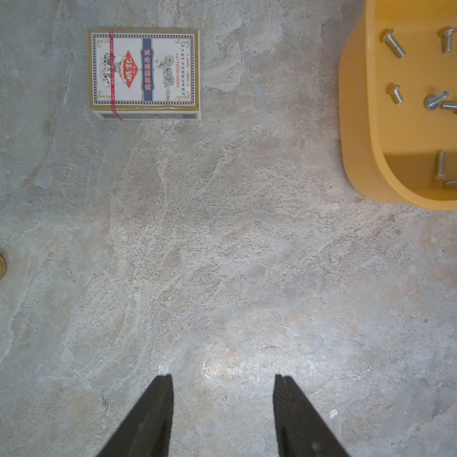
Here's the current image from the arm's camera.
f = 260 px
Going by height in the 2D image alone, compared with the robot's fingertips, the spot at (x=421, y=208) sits higher.
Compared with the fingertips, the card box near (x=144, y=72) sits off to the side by 0.063 m to the left.
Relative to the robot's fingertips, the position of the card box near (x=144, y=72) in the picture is higher.
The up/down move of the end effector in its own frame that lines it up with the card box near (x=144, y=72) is 0.107 m up.
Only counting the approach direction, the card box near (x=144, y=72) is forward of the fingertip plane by 0.172 m.
